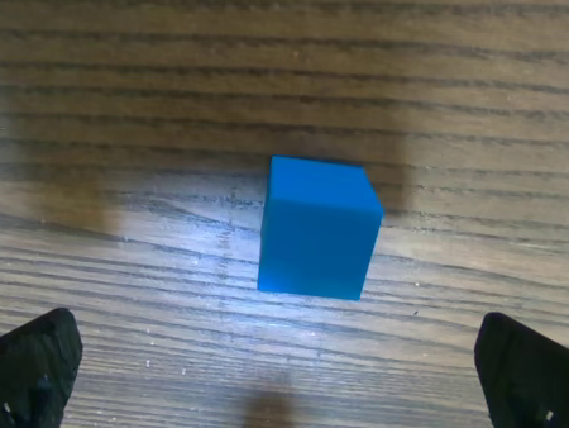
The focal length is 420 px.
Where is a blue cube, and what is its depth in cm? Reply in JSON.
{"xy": [316, 226], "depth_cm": 9.5}
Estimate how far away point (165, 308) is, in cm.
13.7
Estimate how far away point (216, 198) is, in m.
0.121
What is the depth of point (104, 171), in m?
0.117
